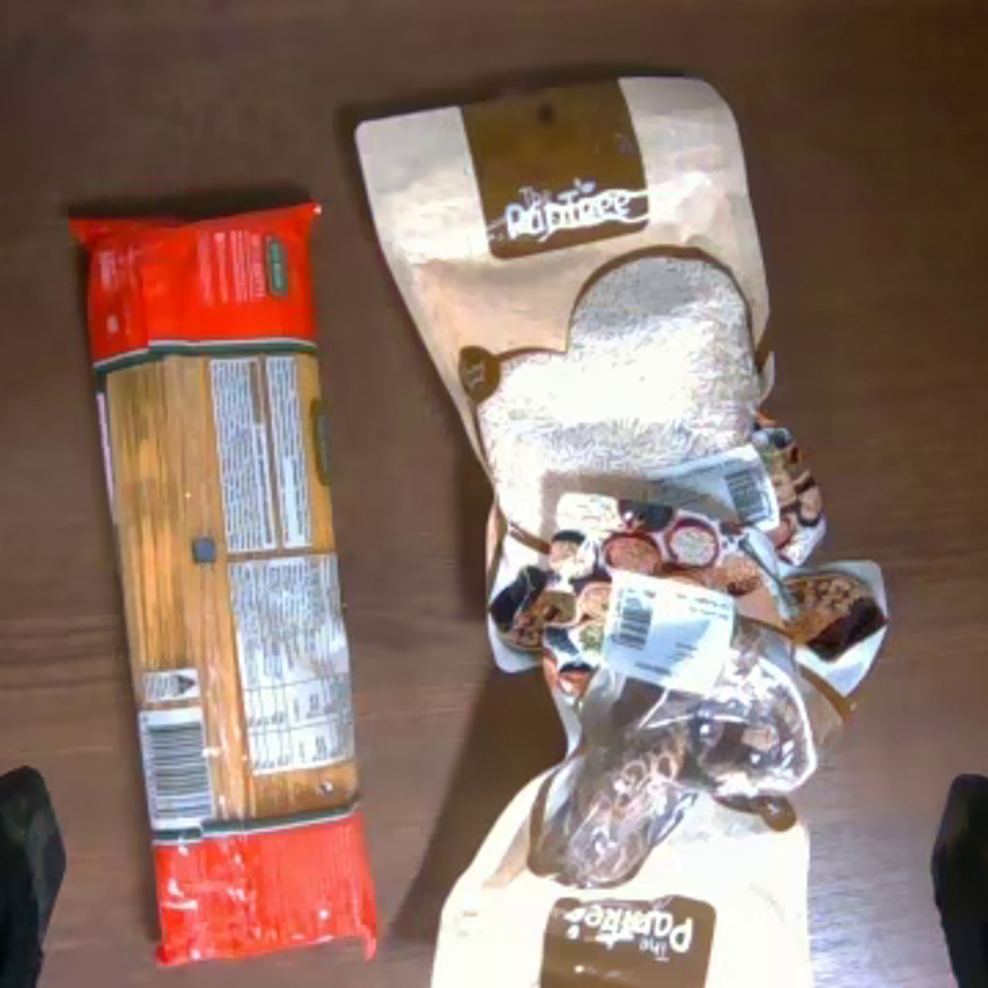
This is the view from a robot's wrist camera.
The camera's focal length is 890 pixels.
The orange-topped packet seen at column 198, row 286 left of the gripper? Yep.
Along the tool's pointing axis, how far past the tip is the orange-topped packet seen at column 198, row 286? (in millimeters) 270 mm.
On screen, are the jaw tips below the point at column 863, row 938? Nope.
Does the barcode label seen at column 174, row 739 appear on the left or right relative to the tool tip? Left.
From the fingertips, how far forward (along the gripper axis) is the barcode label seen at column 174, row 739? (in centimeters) 19.0 cm.
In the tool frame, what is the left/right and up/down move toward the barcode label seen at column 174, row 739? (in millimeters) 122 mm to the left and 150 mm down.
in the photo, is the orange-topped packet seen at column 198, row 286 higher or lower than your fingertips Higher.
